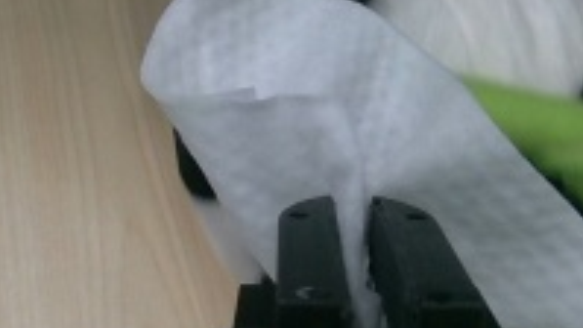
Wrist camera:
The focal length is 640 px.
Question: How distant is the spot at pixel (7, 133) from the wipe at (355, 130)?
Answer: Close to 174 millimeters.

Question: please estimate depth for the spot at pixel (399, 130)
Answer: About 130 millimeters.

Question: When you look at this photo, can you tell me which of the two, the spot at pixel (546, 229) or the spot at pixel (48, 162), is positioned farther away from the camera that took it?
Answer: The farther one is the spot at pixel (48, 162).

Question: How far does the spot at pixel (1, 259) lie from the point of view of this shot?
Answer: About 224 millimeters from the camera.

Question: Camera-wise, the spot at pixel (130, 21) or the wipe at (355, 130), which is closer?
Answer: The wipe at (355, 130) is nearer.

